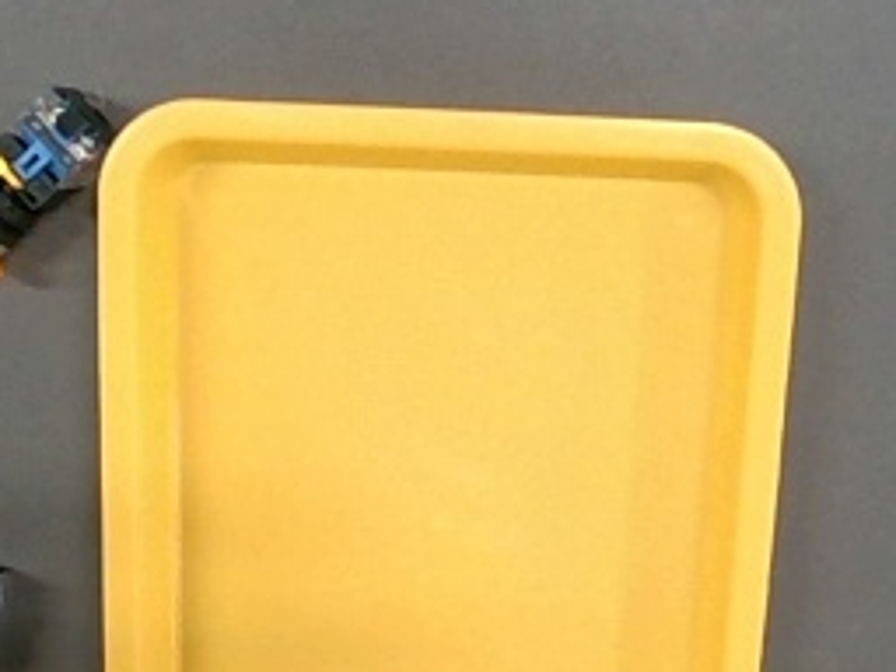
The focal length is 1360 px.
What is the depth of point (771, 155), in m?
0.51
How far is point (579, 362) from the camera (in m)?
0.55
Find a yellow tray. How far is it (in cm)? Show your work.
Pixel: (446, 365)
Edge pixels: (106, 498), (767, 529)
Span in the image = sqrt((767 - 106)^2 + (529 - 498)^2) = 662 px
True span: about 26.3 cm
Depth = focal length * true span / span in the image = 1360 * 26.3 / 662 = 54.0 cm
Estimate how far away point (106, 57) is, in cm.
53.2
